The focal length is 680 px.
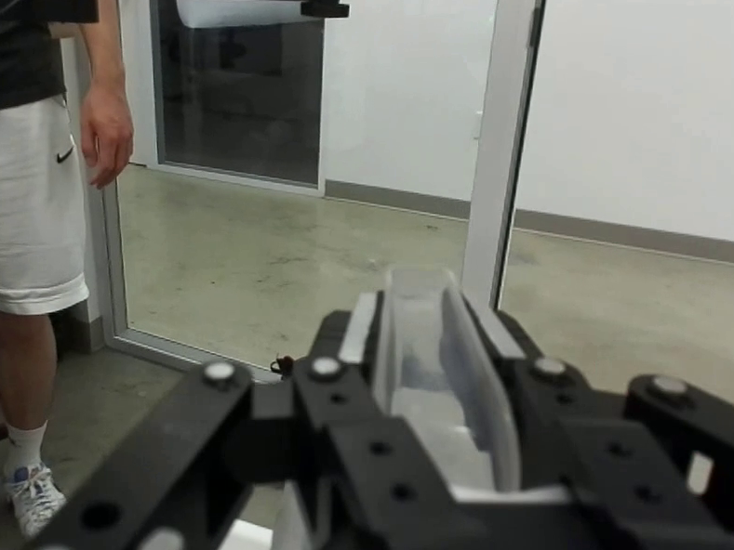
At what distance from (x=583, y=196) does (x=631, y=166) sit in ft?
0.667

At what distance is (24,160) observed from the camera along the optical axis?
960 mm

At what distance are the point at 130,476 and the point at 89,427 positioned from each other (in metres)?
1.842

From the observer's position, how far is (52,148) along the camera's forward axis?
1000 millimetres

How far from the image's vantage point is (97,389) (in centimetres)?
188.0

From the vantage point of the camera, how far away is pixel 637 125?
253.3cm

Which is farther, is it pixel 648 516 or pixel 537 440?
pixel 537 440

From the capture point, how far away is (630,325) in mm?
2393

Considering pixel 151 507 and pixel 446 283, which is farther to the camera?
pixel 446 283

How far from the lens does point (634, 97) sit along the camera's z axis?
2.497 meters

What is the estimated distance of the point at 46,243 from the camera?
1.034 meters

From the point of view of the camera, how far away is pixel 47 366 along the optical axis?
4.125 feet

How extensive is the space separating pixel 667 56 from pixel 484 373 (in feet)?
8.415

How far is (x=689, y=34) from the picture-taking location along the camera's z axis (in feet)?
7.677

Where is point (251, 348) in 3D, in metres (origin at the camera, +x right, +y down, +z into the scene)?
(-0.373, 0.239, 2.175)

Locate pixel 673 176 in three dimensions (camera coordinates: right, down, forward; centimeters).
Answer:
(106.6, -35.0, 253.9)

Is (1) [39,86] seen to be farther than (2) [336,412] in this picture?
Yes

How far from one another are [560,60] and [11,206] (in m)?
2.129

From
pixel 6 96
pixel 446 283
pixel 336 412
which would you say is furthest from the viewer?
pixel 6 96

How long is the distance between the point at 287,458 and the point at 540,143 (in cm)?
276.2

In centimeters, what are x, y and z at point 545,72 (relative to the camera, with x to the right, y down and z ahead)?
(65.5, -75.3, 262.0)

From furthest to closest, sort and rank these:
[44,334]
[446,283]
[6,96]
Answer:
[44,334]
[6,96]
[446,283]

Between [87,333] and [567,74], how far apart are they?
1909 mm
